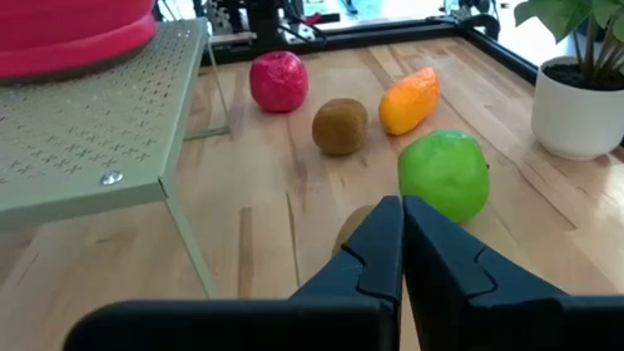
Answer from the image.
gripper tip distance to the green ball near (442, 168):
205 millimeters
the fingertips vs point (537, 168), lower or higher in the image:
lower
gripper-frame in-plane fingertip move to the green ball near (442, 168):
45 millimeters right; 68 millimeters down
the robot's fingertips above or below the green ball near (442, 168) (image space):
below
